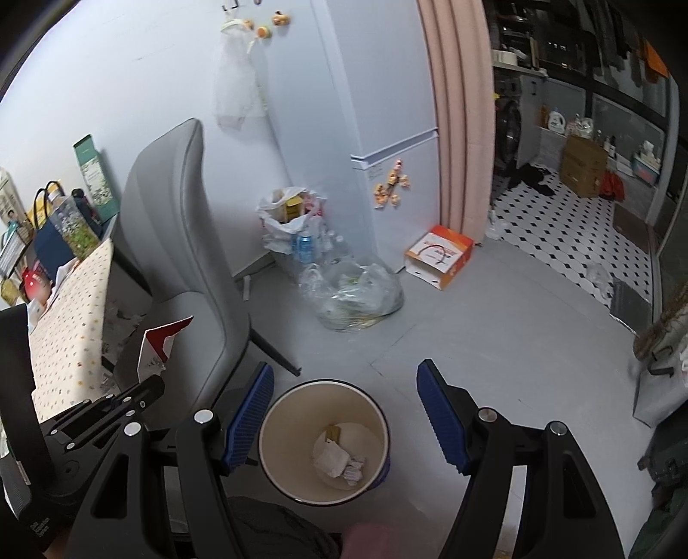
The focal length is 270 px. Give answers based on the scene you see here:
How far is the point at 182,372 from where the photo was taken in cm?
52.9

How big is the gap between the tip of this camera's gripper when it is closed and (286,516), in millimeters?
340

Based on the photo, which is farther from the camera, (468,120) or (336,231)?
(336,231)

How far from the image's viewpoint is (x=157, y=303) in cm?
71.8

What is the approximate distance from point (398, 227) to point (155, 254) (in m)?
0.88

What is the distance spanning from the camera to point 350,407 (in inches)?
21.55

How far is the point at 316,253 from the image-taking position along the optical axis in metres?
1.00

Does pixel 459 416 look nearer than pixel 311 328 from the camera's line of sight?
Yes

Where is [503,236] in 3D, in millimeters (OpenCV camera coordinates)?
(859, -313, 1212)

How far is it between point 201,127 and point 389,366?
90.3 centimetres

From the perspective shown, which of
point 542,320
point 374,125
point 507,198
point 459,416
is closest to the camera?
point 459,416

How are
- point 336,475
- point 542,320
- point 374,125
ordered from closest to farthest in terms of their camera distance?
point 336,475
point 374,125
point 542,320

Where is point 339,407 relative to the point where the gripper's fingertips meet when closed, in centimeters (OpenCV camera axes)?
(-1.2, 22.2, 43.7)

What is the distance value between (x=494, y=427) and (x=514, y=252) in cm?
136.2

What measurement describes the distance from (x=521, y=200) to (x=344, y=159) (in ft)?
4.45

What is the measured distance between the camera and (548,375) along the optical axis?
72.1 cm

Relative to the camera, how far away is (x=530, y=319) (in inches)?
34.61

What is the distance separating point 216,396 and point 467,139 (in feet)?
3.81

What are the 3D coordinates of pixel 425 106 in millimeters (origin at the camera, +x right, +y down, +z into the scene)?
(303, -702, 767)

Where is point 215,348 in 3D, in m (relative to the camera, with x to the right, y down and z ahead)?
(-0.301, 0.125, 0.560)

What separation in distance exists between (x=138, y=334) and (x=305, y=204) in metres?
0.83

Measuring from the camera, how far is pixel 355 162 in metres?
0.76

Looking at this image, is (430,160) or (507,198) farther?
(507,198)

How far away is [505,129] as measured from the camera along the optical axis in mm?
1109

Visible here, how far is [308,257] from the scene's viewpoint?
3.263 feet

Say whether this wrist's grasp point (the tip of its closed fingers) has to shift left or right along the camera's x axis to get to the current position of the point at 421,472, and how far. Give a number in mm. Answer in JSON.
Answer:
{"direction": "right", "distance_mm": 234}

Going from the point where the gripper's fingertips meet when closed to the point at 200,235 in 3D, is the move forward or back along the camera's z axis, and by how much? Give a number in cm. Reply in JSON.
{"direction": "forward", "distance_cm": 29.3}
